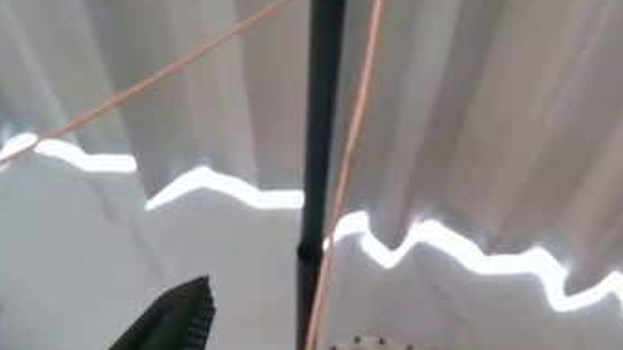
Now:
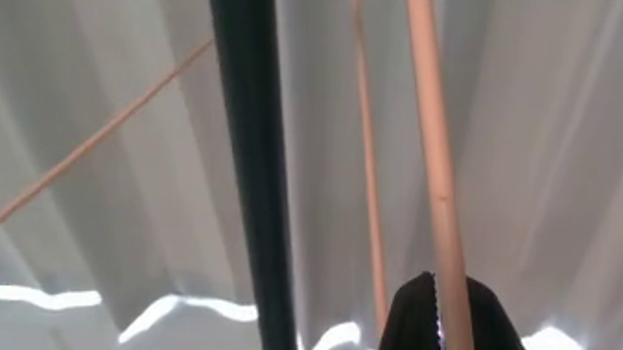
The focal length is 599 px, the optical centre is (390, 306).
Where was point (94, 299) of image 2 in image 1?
[128, 165]
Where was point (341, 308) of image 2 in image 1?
[357, 197]
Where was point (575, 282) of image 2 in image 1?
[569, 205]
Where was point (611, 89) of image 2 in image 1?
out of view
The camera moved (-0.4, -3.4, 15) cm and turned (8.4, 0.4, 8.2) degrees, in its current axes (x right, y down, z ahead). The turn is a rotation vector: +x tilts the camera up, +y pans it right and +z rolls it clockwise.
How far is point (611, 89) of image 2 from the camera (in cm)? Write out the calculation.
Same point in image 1: out of view, so can't triangulate
Estimated depth: about 80.5 cm
